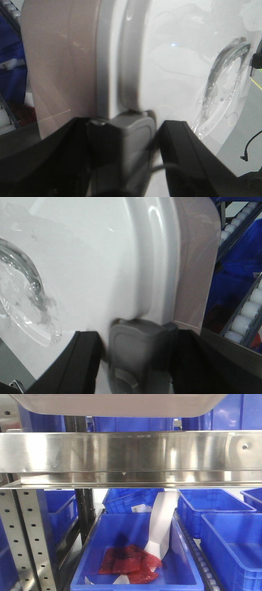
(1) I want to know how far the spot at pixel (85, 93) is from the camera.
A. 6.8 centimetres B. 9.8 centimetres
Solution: B.
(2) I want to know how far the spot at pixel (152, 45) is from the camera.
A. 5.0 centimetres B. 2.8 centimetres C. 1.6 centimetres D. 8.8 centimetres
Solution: D.
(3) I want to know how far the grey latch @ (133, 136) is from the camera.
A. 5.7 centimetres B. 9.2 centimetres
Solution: B.
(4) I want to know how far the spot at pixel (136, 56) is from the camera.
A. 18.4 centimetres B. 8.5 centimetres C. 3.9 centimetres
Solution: B.
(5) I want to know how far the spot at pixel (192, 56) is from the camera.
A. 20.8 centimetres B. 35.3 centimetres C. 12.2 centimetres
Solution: C.
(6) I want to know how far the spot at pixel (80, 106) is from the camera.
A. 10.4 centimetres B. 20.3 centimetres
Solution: A.
